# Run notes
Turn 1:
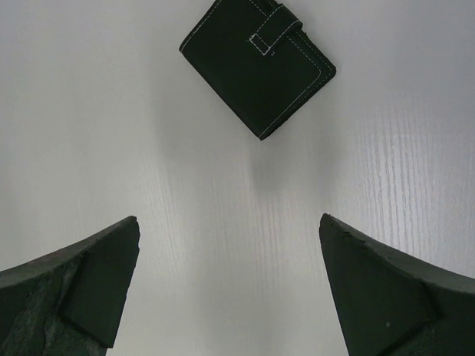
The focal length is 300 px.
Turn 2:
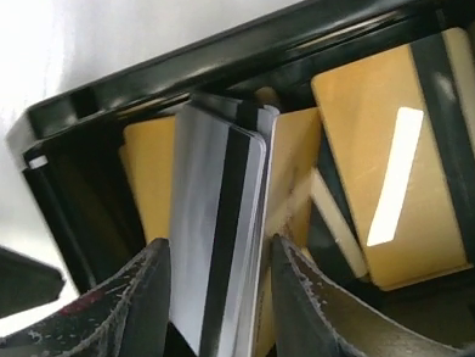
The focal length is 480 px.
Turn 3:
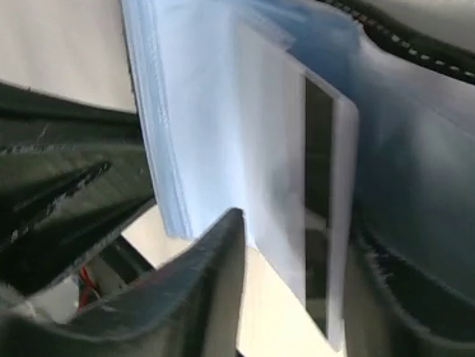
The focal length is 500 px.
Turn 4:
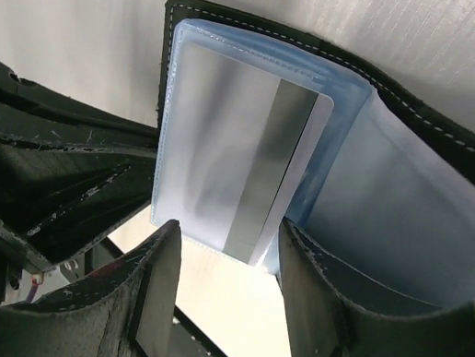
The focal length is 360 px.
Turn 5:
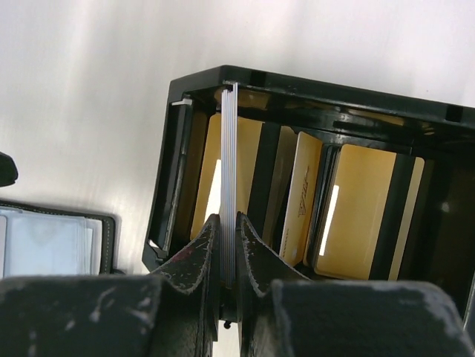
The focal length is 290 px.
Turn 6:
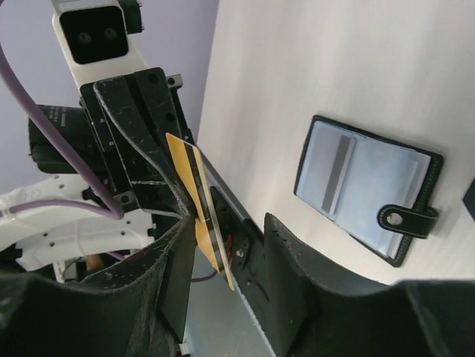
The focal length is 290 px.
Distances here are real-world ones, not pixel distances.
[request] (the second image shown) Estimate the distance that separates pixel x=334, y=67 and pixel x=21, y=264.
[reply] That's roughly 14.0 centimetres.
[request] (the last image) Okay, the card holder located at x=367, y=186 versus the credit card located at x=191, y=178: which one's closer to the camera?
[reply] The credit card is closer.
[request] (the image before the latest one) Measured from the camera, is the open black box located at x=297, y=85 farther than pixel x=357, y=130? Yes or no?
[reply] no
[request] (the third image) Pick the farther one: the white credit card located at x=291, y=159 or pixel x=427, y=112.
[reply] The white credit card located at x=291, y=159 is the more distant one.
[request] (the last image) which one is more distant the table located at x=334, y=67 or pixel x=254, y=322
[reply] Pixel x=254, y=322 is the more distant one.
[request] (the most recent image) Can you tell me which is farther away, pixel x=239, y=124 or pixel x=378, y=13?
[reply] I think pixel x=239, y=124.
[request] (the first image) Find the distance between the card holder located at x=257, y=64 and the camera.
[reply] Roughly 23.6 centimetres.
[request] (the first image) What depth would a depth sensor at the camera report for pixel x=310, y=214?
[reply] Estimated at 25.4 centimetres.
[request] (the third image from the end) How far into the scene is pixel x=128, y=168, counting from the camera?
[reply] 15.3 centimetres or so.
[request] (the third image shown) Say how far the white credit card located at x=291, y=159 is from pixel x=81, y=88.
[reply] Somewhere around 17.0 centimetres.
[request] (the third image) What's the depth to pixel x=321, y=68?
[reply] Maybe 11.5 centimetres.
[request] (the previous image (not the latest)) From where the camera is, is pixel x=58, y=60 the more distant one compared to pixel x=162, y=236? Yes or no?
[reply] yes
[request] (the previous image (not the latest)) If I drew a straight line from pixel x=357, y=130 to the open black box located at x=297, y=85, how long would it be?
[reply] Straight line: 7.6 centimetres.
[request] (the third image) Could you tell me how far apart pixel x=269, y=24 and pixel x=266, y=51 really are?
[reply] That's roughly 0.7 centimetres.
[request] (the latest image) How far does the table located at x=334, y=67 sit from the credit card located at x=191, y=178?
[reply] They're about 24.1 centimetres apart.
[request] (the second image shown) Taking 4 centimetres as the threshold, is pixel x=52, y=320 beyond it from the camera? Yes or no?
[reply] yes
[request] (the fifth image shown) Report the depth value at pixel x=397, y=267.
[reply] 19.1 centimetres from the camera.
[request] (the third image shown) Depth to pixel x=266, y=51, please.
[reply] That's 11.8 centimetres.
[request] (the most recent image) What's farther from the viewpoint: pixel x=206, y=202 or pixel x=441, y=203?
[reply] I think pixel x=441, y=203.
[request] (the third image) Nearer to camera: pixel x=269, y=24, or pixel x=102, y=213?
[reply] The closer one is pixel x=269, y=24.
